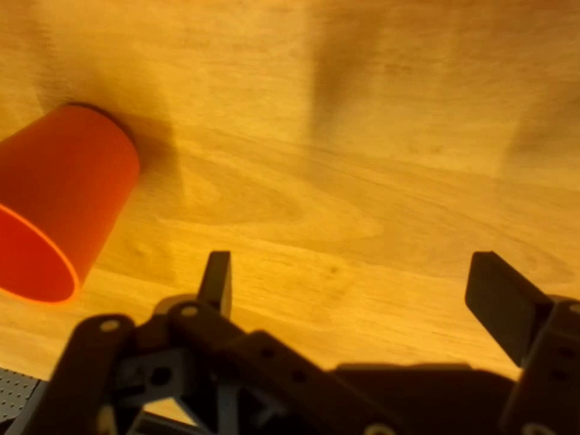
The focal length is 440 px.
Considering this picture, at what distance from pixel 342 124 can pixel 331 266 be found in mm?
105

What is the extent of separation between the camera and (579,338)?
0.099 metres

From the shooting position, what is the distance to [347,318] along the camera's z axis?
0.318 metres

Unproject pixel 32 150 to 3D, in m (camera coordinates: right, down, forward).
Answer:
(-0.120, -0.031, 0.202)

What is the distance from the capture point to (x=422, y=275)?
0.890 feet

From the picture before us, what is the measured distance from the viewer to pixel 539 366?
90 mm

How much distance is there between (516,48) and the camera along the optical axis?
0.174m

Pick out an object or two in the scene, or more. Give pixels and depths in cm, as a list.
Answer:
- cup (57, 180): 19.8 cm

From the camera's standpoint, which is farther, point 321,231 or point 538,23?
point 321,231

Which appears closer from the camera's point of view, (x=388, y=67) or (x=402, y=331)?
(x=388, y=67)

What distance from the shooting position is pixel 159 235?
0.998 ft

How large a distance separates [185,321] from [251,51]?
0.133m

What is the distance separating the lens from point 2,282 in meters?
0.224

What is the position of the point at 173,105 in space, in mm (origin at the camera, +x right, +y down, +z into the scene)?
(-60, -58, 226)

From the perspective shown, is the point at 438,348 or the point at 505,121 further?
the point at 438,348

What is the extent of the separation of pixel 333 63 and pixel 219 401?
5.81 inches

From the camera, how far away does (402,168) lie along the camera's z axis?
22.3 centimetres

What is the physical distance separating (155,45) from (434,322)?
237 mm
